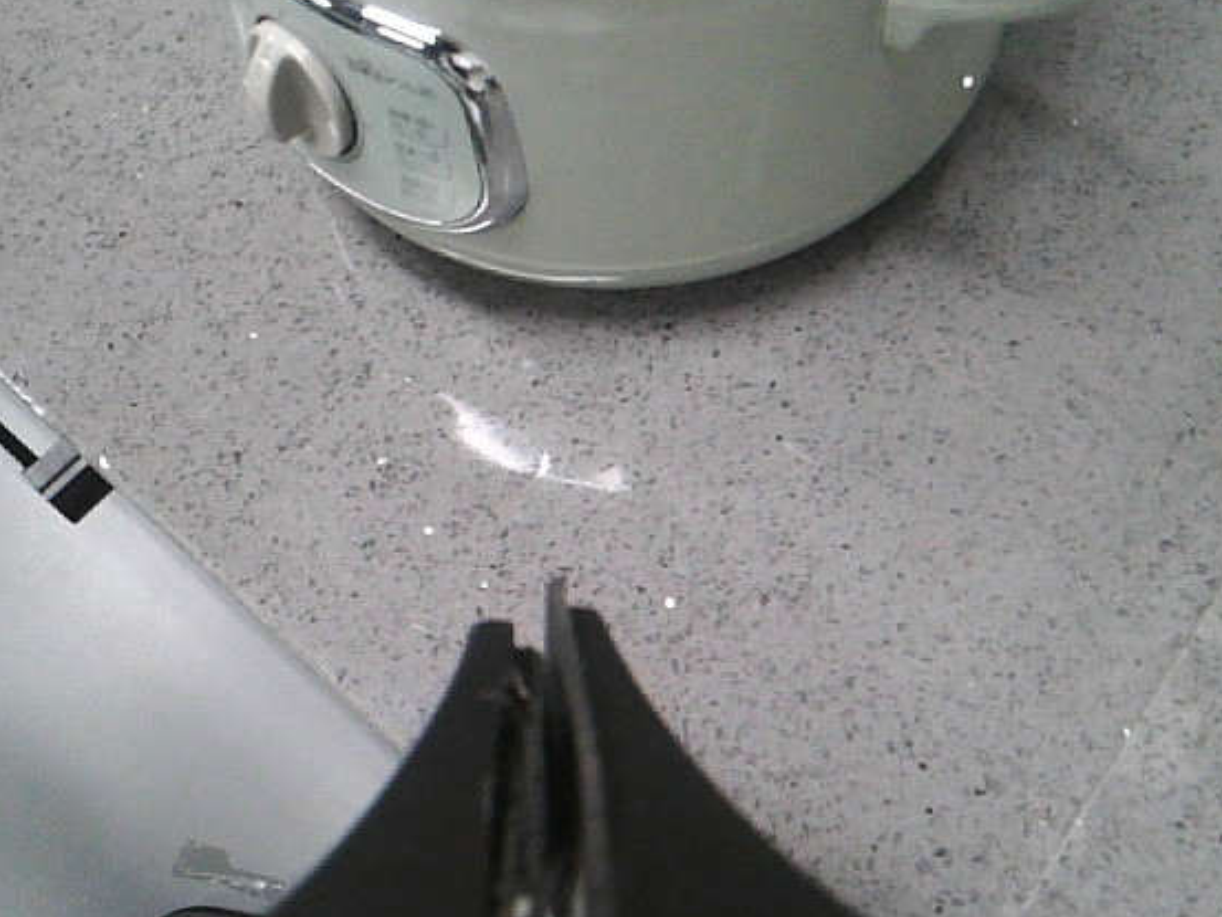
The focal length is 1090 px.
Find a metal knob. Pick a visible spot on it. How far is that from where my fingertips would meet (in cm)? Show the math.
Where the fingertips would meet: pixel (546, 701), depth ≈ 11.7 cm
Metal knob: pixel (297, 98), depth ≈ 29.1 cm
Ahead = object depth - fingertip depth = 29.1 - 11.7 = 17.4 cm
Right of the fingertips ≈ -6.2 cm
Down from the fingertips ≈ -11.3 cm
Total distance = sqrt(ahead^2 + right^2 + down^2) = sqrt(17.4^2 + (-6.2)^2 + (-11.3)^2) = 21.7 cm
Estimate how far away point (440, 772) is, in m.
0.083
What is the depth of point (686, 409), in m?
0.333
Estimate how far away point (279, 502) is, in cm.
33.0
